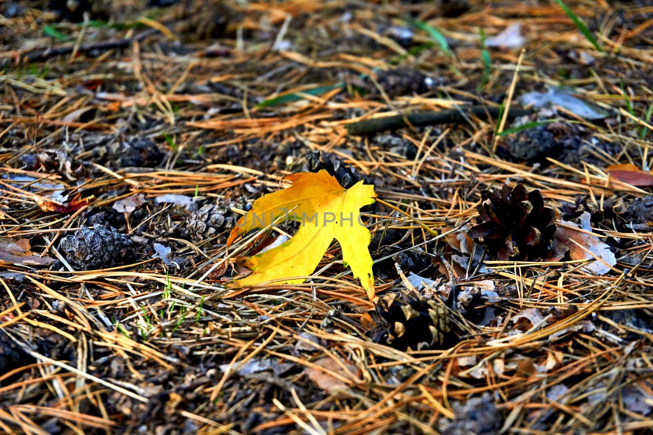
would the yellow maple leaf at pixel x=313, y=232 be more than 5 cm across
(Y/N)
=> Y
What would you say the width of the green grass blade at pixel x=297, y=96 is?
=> Roughly 0.6 cm.
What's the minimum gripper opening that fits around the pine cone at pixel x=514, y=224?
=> About 4.3 cm across.
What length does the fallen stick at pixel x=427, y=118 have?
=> around 12.9 cm
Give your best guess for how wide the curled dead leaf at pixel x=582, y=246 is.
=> Roughly 2.6 cm.
